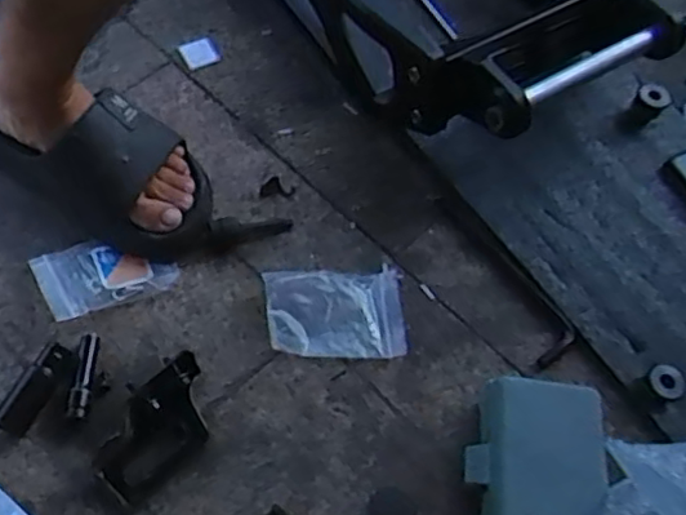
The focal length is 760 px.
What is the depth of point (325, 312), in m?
0.648
